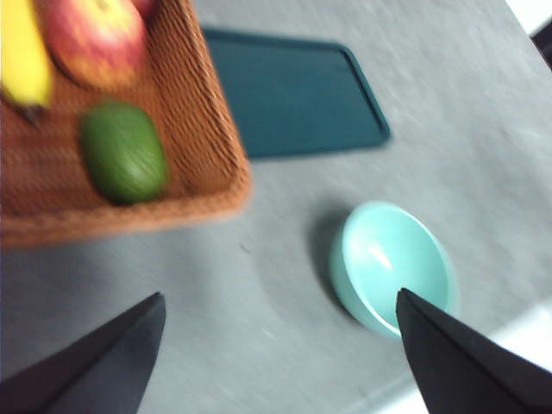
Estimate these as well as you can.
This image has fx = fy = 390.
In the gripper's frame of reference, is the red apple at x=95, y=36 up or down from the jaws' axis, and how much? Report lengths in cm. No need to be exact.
Up: 9 centimeters

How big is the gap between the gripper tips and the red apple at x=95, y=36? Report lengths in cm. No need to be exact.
About 26 centimeters

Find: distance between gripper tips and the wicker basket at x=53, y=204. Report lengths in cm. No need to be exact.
About 23 centimeters

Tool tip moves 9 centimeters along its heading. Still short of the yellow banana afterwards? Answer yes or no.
Yes

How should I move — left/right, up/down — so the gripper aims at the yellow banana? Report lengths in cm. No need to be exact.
Left: 18 centimeters; up: 6 centimeters

